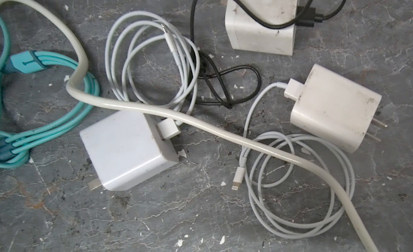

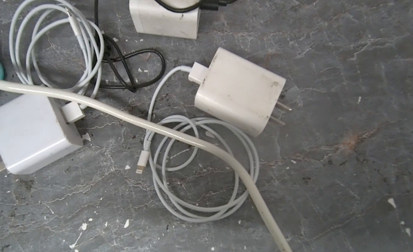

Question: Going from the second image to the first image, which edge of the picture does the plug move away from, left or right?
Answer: Left

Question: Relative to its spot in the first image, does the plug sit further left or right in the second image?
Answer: Left

